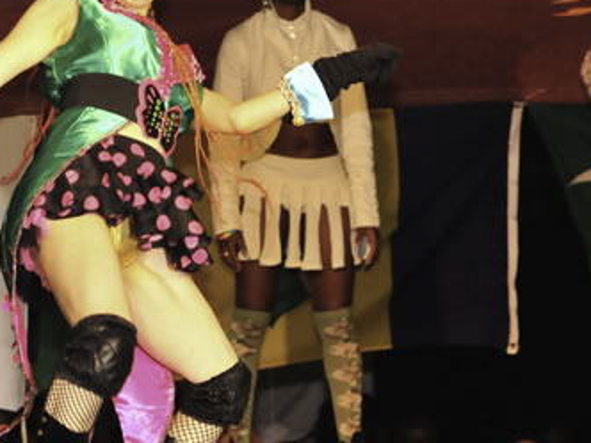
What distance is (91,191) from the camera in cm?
849

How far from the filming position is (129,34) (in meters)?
8.87

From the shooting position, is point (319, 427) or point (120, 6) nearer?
point (120, 6)

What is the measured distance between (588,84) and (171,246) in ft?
11.9

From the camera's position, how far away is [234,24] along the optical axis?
14378 mm

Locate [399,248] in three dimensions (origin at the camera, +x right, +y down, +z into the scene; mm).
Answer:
(371, 95, 14206)

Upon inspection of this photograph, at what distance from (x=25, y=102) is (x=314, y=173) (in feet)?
5.36

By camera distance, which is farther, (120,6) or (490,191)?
(490,191)

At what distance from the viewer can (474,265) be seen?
557 inches

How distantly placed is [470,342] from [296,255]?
1132 mm

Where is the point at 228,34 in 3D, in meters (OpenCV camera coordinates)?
(-0.22, -0.63, 13.36)

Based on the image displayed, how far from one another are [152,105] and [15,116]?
519 cm

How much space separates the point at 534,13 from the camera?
47.3 feet

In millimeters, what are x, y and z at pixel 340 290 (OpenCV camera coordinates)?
(151, 231, 13299)

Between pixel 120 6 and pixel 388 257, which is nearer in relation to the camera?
pixel 120 6

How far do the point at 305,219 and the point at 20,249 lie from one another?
4.52 meters

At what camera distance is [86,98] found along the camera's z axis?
8.73m

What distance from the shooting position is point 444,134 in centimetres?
1422

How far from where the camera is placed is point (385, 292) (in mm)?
14138

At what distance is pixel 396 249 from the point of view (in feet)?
46.6

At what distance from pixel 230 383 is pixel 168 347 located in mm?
159
